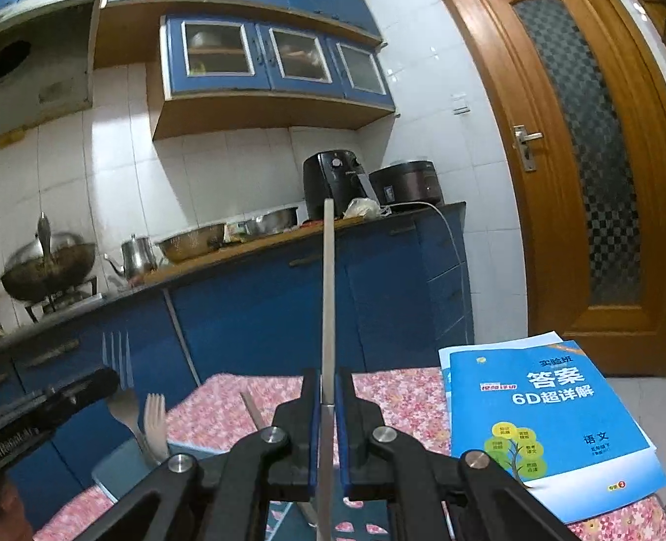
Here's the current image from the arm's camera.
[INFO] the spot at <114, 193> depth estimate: 84 cm
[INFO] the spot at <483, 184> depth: 118 cm
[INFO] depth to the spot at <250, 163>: 119 cm
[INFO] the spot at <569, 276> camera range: 90 cm
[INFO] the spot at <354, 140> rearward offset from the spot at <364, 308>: 70 cm
